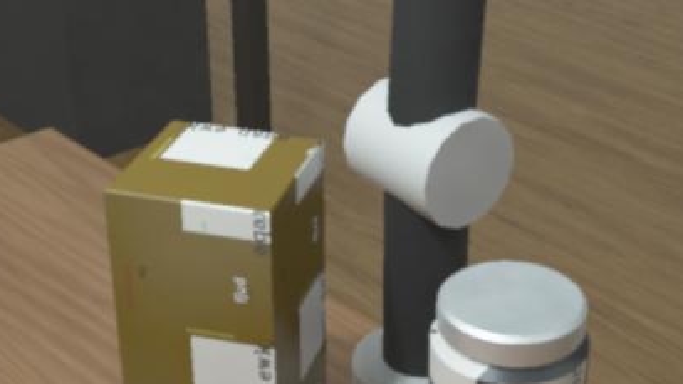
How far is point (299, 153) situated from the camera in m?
0.568

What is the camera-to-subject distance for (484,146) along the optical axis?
24.00 inches

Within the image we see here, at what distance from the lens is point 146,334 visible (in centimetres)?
56.8

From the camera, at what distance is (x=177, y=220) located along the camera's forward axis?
21.09 inches

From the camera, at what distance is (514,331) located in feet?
1.685
